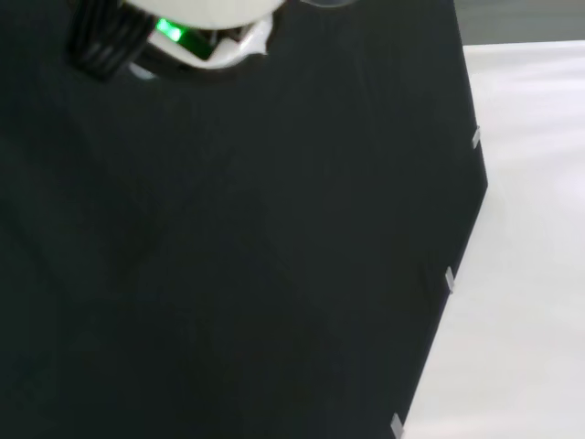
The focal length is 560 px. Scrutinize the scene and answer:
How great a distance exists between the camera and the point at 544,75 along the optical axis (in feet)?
4.08

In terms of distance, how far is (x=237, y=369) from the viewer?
0.46m

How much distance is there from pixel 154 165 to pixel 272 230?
0.473 feet

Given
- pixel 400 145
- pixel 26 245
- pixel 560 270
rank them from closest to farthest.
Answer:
1. pixel 26 245
2. pixel 400 145
3. pixel 560 270

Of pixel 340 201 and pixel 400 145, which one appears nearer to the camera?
pixel 340 201

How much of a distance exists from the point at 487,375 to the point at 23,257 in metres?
0.65

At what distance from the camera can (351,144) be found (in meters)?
0.60

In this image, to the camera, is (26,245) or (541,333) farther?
(541,333)

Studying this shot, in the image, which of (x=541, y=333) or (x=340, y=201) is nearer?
(x=340, y=201)

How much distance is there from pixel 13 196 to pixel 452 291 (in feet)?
2.38

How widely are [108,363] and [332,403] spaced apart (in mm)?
305

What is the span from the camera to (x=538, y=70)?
4.136ft

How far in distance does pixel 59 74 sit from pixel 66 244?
0.314 feet

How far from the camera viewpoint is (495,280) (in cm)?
87.8

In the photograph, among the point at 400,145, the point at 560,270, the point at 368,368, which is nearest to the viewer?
the point at 368,368

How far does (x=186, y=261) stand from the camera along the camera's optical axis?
40.3 centimetres

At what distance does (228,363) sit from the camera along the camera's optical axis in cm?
44.7

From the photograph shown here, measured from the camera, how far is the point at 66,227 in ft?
1.05

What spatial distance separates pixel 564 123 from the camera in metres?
1.10

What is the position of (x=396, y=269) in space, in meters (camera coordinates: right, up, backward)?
(0.130, -0.063, -0.719)

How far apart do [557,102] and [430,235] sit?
0.54 meters

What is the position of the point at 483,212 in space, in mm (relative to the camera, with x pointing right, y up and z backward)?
(333, 14, -994)

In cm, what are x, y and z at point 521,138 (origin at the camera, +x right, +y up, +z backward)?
(44.6, 16.1, -110.9)
